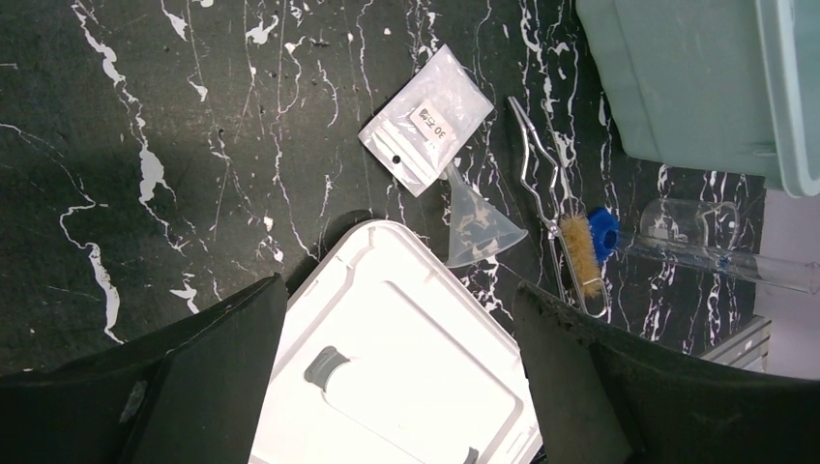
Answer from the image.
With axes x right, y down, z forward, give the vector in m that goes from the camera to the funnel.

0.068, -0.003, 0.342

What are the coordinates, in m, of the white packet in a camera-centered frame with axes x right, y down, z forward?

0.014, -0.073, 0.283

